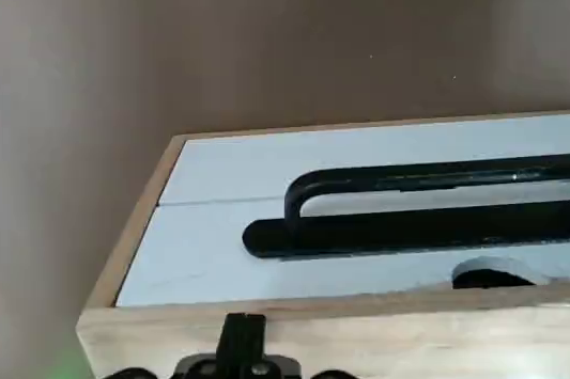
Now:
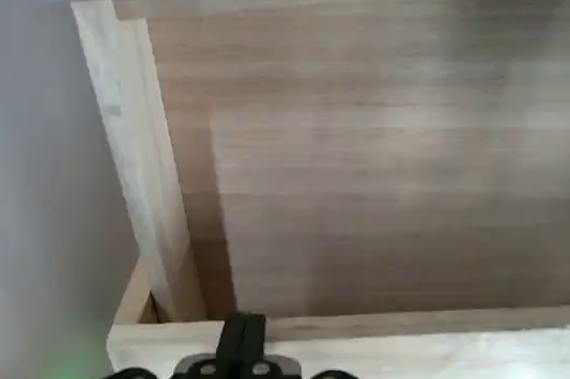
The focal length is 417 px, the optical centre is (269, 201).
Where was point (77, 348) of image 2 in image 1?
[71, 346]
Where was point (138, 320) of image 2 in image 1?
[111, 304]
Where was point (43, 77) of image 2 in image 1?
[30, 73]
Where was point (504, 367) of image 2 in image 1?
[478, 349]
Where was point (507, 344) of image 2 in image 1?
[479, 324]
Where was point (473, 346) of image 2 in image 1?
[445, 326]
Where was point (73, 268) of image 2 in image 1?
[64, 265]
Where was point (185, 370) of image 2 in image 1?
on the gripper
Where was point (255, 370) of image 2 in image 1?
on the gripper
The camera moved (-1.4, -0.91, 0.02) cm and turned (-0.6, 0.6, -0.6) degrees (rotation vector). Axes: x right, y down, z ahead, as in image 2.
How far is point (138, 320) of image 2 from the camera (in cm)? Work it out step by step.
In image 1: (111, 304)
Lens distortion: small
Corrected for the turn = (111, 304) rotated by (0.6, -0.6, 0.6) degrees = (105, 298)
Shift in x = 105 - 138 = -33 px
Pixels from centre = 105 - 269 = -164 px
Depth = (focal length × move right - pixels from centre × move ahead) / shift = (417 × (-1.4) - (-164) × 0.02) / (-33) = (-583.8 - (-3.28)) / (-33) = -580.52 / (-33) = 17.6 cm
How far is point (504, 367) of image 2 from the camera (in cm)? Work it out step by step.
In image 1: (478, 349)
Lens distortion: small
Corrected for the turn = (478, 349) rotated by (0.6, -0.6, 0.6) degrees = (470, 345)
Shift in x = 470 - 504 = -34 px
Pixels from centre = 470 - 269 = 201 px
Depth = (focal length × move right - pixels from centre × move ahead) / shift = (417 × (-1.4) - 201 × 0.02) / (-34) = (-583.8 - 4.02) / (-34) = -587.82 / (-34) = 17.3 cm
